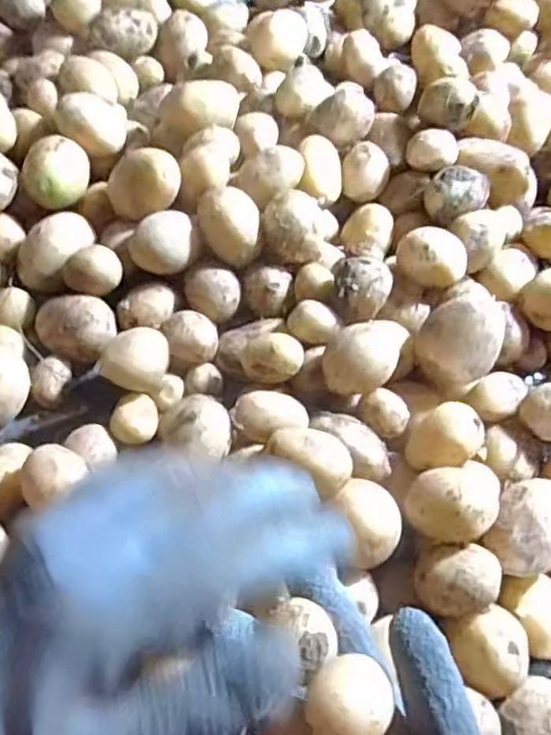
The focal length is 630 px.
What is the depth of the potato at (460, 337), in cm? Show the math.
Opposite edges: (459, 296), (459, 390)
Real size ≈ 6.1 cm
Size in pixels = 390 − 296 = 94 px
Distance = focal length × real size / size in pixels = 630 × 6.1 / 94 = 40.9 cm
